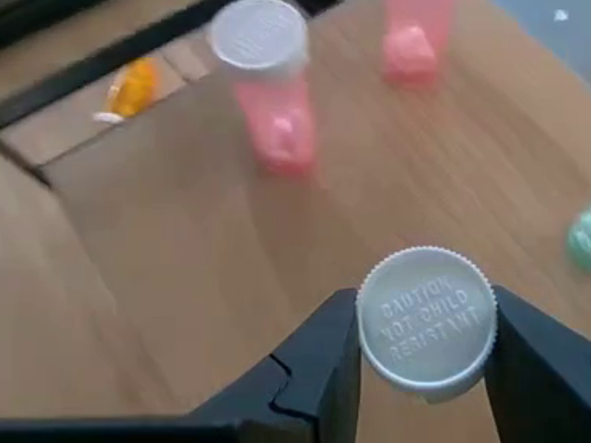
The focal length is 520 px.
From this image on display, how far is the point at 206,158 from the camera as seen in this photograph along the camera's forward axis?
0.20 metres

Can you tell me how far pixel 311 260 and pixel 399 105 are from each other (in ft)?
0.24

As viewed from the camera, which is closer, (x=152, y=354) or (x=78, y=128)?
(x=152, y=354)

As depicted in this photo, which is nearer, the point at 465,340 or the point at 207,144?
the point at 465,340

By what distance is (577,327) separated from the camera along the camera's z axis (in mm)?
161

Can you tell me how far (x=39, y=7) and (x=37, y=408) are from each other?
31.0 centimetres

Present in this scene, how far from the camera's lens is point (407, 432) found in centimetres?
15.5

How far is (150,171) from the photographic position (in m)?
0.20

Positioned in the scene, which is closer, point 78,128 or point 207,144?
point 207,144

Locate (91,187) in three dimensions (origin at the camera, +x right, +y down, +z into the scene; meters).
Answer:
(-0.075, -0.013, 0.205)

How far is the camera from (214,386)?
168mm

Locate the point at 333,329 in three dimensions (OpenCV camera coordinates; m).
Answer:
(0.006, 0.018, 0.085)

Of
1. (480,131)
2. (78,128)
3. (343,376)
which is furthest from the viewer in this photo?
(78,128)

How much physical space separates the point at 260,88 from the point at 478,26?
122mm

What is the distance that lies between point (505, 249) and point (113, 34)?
0.38m

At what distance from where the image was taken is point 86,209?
0.20 m

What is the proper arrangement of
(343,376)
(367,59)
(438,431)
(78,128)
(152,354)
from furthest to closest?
(78,128) → (367,59) → (152,354) → (438,431) → (343,376)

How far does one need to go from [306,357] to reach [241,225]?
120mm

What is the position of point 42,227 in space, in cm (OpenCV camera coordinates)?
(-16.7, 0.4, 37.4)

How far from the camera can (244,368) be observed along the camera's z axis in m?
0.17

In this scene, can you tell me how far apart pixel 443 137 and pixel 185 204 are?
10.1 cm

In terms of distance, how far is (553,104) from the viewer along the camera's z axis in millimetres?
199

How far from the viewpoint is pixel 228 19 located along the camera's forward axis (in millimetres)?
149
